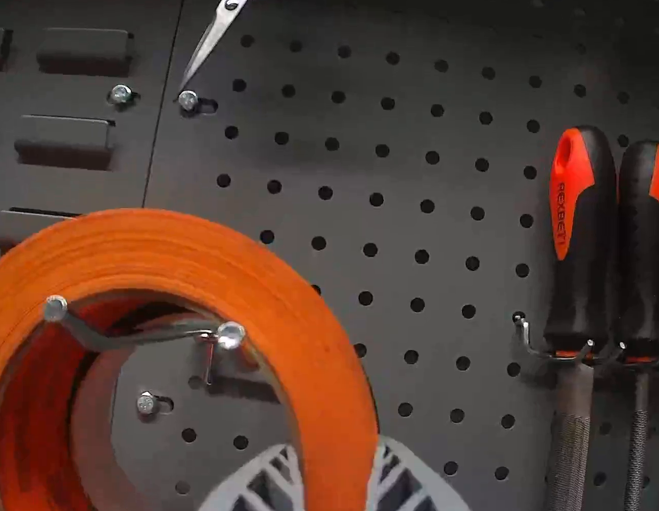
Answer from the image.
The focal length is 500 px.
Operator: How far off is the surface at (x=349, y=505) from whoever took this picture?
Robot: 10.6 centimeters
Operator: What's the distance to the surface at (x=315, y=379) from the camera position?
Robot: 10.9 centimeters
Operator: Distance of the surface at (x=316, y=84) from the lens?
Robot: 25.8 centimeters
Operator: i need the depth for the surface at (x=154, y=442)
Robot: 22.5 centimeters
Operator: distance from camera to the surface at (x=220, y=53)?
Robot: 26.0 centimeters
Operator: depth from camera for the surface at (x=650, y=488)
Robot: 21.5 centimeters
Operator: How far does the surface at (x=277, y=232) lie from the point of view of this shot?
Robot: 24.5 centimeters
